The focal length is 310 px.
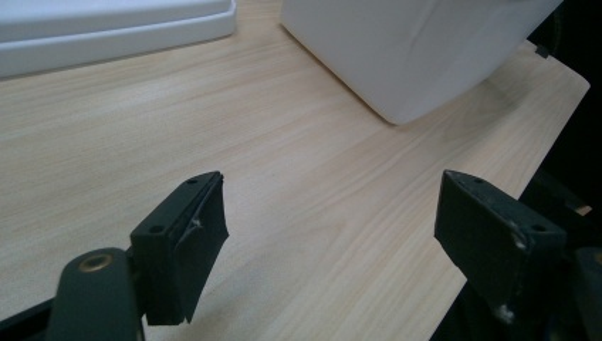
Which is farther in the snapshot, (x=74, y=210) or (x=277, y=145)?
(x=277, y=145)

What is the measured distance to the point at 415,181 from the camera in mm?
231

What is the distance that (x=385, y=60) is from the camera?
22.9 centimetres

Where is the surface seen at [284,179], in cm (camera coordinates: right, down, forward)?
(-1.1, 0.6, 19.9)

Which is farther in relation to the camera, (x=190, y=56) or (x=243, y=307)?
(x=190, y=56)

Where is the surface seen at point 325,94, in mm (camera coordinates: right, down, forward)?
(21, -65, 263)

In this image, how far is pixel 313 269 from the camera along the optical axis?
0.556ft

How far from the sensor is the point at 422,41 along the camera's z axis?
8.07 inches

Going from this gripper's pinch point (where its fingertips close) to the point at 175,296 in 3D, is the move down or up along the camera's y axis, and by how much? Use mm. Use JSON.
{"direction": "down", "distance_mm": 20}

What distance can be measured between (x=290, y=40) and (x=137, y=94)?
153mm

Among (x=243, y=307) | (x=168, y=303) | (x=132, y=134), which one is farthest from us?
(x=132, y=134)

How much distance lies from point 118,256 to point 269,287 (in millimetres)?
103

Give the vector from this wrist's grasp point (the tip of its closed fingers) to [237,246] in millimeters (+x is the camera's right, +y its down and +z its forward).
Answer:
(-43, 33, 51)

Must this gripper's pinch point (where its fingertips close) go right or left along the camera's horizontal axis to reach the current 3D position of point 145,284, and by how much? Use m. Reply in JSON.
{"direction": "left", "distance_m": 0.044}

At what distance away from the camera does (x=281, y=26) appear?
0.304 meters

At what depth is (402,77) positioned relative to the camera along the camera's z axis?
22.6 centimetres

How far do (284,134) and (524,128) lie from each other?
27.1 cm

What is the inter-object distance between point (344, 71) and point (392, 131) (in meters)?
0.065

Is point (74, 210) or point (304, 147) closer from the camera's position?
point (74, 210)

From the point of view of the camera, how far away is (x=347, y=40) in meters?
0.246

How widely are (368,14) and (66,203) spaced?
0.729 feet

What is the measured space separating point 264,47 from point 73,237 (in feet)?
0.681

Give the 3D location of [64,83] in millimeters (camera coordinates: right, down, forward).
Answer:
(-146, -54, 189)

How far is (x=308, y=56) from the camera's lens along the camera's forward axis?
11.35 inches

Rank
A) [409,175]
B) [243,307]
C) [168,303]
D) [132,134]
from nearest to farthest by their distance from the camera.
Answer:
[168,303], [243,307], [132,134], [409,175]

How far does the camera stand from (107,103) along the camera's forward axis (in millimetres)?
191

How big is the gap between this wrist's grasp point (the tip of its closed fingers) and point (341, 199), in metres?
0.092
